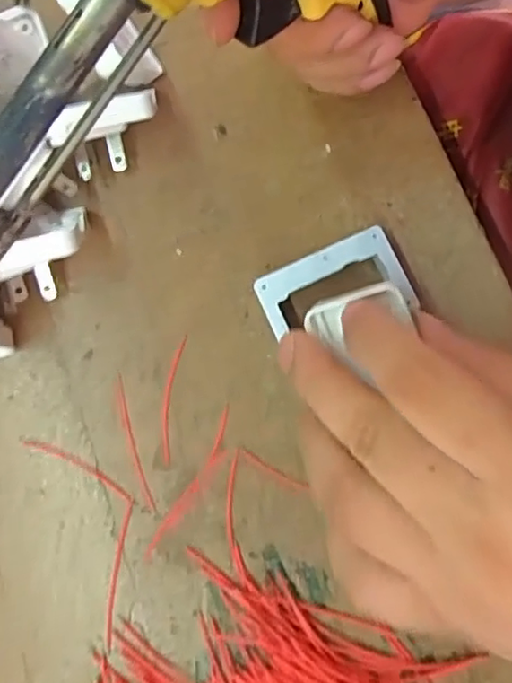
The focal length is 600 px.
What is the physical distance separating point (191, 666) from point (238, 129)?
220 mm

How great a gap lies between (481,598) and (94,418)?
0.159 meters

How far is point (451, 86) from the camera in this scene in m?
0.354

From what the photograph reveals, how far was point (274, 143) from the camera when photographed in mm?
272

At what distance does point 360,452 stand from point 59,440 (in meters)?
0.134

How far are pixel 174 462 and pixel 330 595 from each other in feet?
0.264

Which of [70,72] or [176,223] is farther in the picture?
[176,223]

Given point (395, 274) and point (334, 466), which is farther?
point (395, 274)

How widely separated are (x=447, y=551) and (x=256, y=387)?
105 millimetres

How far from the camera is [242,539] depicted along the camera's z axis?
0.278 metres

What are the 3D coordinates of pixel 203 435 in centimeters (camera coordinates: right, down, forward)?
(-2.2, 3.5, 27.6)

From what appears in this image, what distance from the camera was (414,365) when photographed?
7.56 inches

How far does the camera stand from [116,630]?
27.9 centimetres

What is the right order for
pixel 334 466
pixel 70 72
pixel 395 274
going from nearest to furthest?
pixel 70 72
pixel 334 466
pixel 395 274

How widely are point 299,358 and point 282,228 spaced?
69 mm

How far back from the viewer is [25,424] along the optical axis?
27.5 cm

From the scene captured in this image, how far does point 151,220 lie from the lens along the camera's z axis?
271 millimetres

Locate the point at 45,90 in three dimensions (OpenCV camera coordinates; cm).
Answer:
(-5.6, -6.7, 14.9)

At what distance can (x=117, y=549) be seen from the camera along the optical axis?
27.7 centimetres

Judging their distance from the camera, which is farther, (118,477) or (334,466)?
(118,477)

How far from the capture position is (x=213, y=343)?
0.275 m

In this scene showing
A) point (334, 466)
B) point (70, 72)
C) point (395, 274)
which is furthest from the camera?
point (395, 274)

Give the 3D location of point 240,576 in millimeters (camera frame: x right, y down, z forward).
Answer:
(-6, 87, 276)
